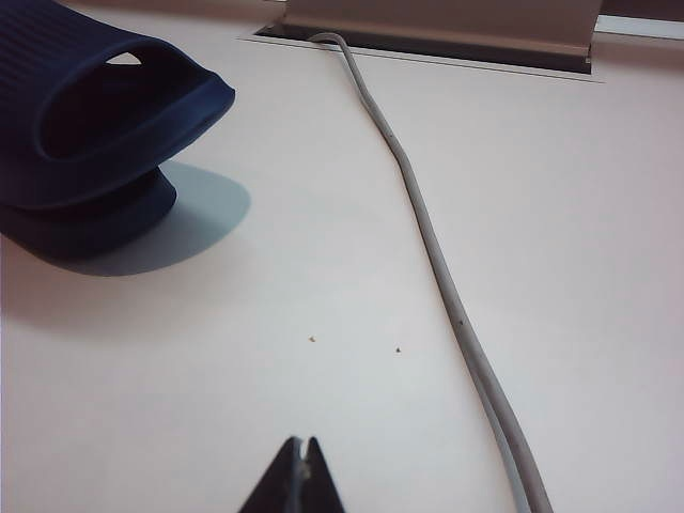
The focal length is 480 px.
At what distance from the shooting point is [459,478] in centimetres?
18.5

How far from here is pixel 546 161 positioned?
35.5cm

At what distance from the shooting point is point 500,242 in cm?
28.9

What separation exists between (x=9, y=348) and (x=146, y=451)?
96 millimetres

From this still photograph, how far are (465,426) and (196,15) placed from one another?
0.632 metres

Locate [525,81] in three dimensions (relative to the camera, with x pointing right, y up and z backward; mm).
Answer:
(169, 165, -466)

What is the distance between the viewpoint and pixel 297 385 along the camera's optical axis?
216 mm

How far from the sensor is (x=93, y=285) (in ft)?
0.867

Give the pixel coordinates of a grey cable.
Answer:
(439,268)

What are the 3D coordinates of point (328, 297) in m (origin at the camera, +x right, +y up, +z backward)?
(-0.010, -0.023, -0.256)

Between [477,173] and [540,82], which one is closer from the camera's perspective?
[477,173]

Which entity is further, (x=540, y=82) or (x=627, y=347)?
(x=540, y=82)

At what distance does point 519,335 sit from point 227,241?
17.2 cm

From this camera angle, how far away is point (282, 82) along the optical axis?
0.470m

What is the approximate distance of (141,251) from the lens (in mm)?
285

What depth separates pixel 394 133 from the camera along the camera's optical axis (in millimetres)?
392

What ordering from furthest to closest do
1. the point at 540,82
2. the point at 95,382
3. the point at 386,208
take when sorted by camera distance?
the point at 540,82
the point at 386,208
the point at 95,382

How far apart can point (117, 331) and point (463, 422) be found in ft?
0.554
